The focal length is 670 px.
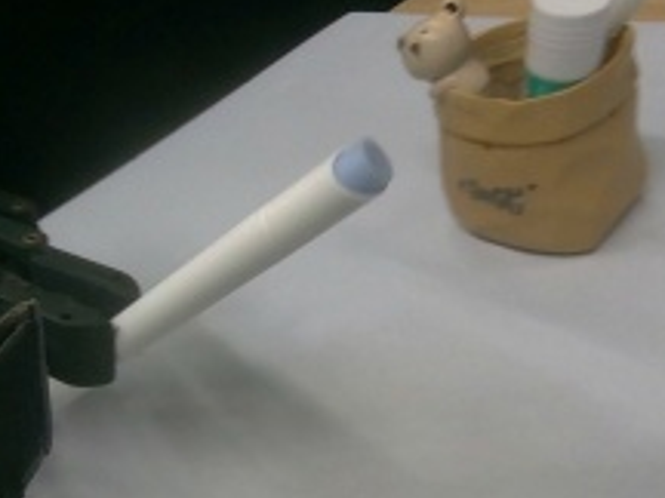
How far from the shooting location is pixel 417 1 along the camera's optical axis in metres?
0.66

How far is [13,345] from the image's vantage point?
7.5 cm

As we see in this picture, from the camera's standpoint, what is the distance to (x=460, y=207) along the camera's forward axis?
30.7cm

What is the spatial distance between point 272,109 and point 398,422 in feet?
1.09

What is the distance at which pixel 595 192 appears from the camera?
0.874 feet

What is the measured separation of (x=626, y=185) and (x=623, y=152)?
0.058ft

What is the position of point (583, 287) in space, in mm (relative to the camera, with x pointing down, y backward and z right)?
(16, -270, 100)

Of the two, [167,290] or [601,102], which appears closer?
[167,290]

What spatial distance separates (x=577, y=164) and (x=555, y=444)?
0.10m

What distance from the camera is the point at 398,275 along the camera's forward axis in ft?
1.03

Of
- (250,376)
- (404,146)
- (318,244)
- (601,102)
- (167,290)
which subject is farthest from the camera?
(404,146)

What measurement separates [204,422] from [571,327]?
0.15 m

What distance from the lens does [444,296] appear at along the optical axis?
0.29 meters

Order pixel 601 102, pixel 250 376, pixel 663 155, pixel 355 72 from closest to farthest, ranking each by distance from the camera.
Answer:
pixel 601 102, pixel 250 376, pixel 663 155, pixel 355 72

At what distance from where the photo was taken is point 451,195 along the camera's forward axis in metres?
0.31

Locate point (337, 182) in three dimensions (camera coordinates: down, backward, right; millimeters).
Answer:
(-14, -141, 1)

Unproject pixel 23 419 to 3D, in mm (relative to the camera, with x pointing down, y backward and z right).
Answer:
(20, -76, -36)

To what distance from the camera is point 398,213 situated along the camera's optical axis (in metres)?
0.35

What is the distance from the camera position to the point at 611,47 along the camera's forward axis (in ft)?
0.86

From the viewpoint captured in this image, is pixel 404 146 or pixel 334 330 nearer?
pixel 334 330

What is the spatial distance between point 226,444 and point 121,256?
0.20m

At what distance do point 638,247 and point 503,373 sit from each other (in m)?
0.08

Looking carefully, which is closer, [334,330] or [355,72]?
[334,330]
